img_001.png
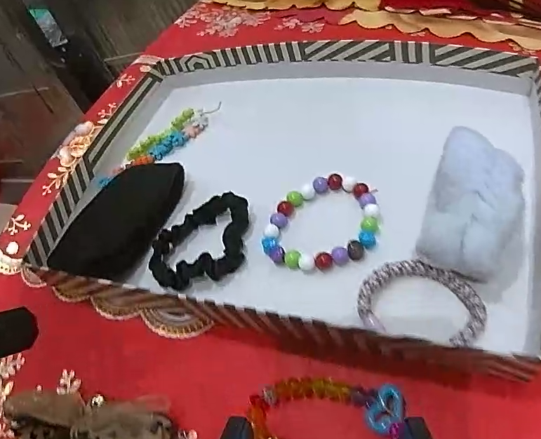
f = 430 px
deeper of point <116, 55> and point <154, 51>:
point <116, 55>
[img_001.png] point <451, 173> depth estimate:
8.0 inches
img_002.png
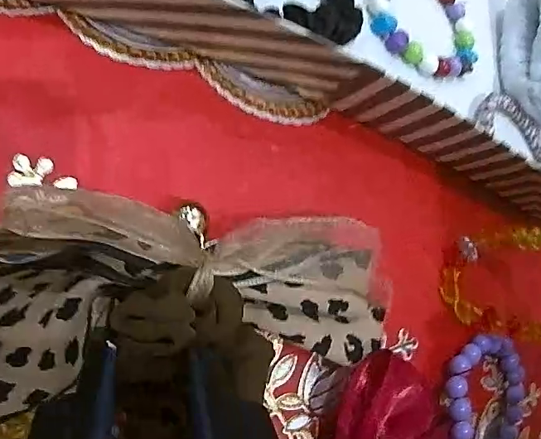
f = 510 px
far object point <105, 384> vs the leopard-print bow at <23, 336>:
the leopard-print bow at <23, 336>
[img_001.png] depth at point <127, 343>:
9.8 inches
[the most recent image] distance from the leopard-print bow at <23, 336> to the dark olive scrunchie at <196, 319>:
1.9 inches
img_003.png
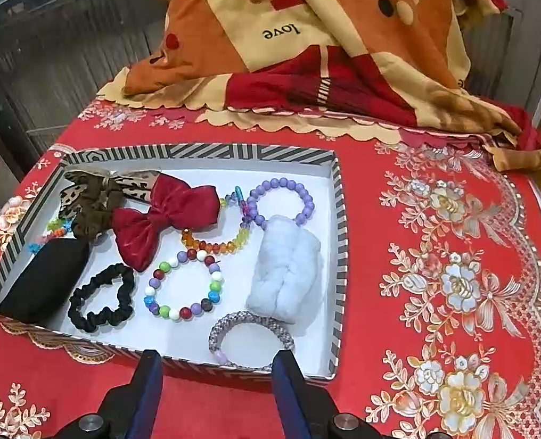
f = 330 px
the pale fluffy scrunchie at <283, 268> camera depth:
9.3 inches
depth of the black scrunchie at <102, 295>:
10.3 inches
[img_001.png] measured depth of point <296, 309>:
8.8 inches
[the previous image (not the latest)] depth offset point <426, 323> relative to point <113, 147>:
1.8 inches
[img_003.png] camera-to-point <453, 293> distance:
10.6 inches
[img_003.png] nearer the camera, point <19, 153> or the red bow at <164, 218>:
the red bow at <164, 218>
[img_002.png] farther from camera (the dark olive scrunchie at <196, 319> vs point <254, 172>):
point <254, 172>
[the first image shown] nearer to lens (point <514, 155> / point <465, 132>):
point <465, 132>
